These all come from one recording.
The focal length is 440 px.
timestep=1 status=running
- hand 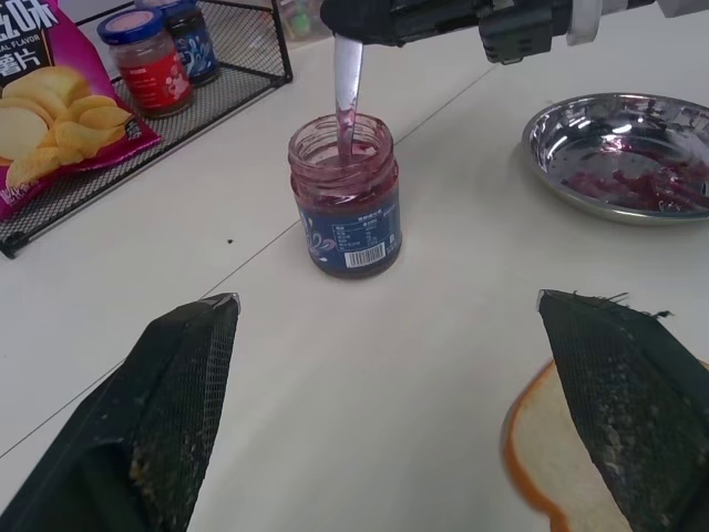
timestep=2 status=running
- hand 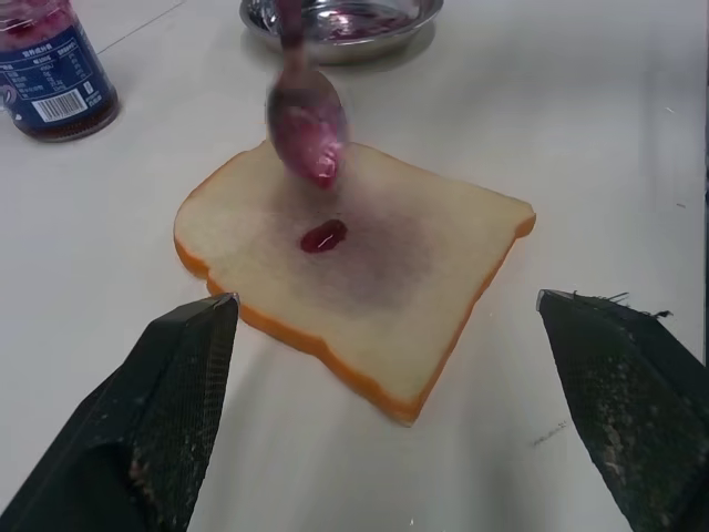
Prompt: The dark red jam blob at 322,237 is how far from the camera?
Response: It's 178 mm away.

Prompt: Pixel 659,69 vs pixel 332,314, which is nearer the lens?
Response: Pixel 332,314.

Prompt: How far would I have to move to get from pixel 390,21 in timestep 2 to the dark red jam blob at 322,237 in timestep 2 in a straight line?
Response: Roughly 217 mm in a straight line.

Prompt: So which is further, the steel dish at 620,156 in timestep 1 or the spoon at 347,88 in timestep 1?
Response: Probably the steel dish.

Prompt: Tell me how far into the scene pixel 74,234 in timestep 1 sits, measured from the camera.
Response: Roughly 323 mm from the viewpoint.

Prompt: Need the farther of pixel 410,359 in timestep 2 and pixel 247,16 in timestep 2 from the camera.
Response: I'd go with pixel 247,16 in timestep 2.

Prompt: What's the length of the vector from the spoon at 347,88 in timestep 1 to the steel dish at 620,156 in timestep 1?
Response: The distance is about 206 mm.

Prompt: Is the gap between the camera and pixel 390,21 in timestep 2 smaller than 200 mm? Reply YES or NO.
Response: NO.

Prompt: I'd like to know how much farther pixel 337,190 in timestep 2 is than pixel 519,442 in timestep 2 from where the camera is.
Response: 62 mm behind.

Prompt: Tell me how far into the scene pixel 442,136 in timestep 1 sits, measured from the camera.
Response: 355 mm, roughly.

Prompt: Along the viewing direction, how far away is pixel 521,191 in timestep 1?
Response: Pixel 521,191 in timestep 1 sits about 299 mm away.

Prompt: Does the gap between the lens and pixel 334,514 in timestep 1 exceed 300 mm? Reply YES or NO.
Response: NO.

